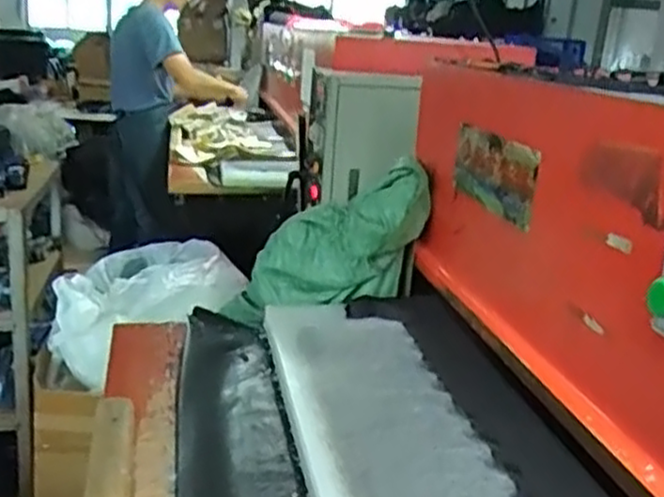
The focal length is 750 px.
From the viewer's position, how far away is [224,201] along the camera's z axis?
6.811 ft

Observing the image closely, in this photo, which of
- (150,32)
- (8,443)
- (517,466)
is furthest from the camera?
(150,32)

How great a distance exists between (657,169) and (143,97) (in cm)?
224.2

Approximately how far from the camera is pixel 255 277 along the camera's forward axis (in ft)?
4.277

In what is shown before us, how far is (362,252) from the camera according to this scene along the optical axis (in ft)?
3.976

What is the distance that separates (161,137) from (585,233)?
2.272 meters

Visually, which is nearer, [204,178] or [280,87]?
[204,178]

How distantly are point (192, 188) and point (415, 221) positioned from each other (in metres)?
0.967

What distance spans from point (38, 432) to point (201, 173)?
0.808 metres

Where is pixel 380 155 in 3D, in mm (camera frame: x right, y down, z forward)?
(109, -209, 1671)

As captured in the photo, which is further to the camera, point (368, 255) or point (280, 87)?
point (280, 87)

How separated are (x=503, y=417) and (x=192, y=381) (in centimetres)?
40.4

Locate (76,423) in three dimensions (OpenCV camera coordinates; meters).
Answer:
(-0.612, 0.419, 1.789)

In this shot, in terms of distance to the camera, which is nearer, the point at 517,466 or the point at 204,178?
the point at 517,466

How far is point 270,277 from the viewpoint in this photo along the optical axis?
129.2 centimetres

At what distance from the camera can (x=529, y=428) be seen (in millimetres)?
817

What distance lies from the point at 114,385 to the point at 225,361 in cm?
18.1

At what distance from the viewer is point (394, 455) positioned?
831 millimetres

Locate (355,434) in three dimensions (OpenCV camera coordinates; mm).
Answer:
(28, 219, 877)

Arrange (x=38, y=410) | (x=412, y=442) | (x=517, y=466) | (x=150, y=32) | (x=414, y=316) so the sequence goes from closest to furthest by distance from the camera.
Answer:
(x=517, y=466), (x=412, y=442), (x=414, y=316), (x=38, y=410), (x=150, y=32)

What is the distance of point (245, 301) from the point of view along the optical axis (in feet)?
4.491

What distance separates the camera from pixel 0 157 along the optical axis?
5.339 feet

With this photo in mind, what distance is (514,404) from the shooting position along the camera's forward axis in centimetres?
86.0
